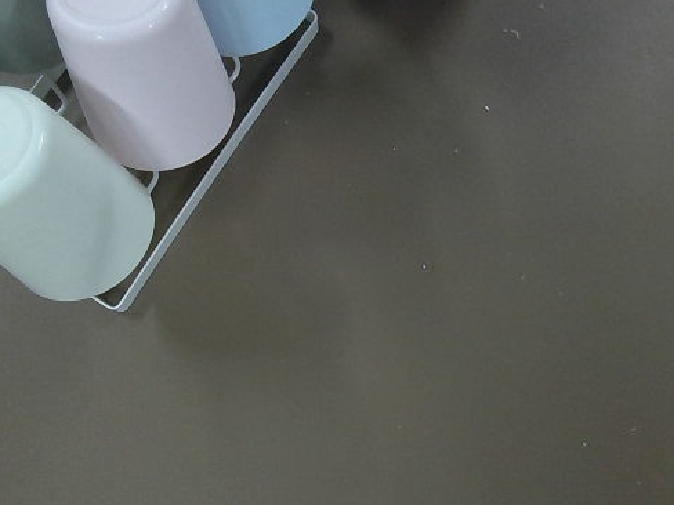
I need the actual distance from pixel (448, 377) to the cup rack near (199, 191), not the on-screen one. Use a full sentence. Taking depth into account, pixel (448, 377) and the cup rack near (199, 191) are 18.9 cm apart.
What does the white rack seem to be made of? White-coated metal wire
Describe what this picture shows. Pastel-coloured cups sit in a white rack at the upper left of a mostly bare, dark brownish-grey surface dotted with a few pale specks.
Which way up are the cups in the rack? Upside down
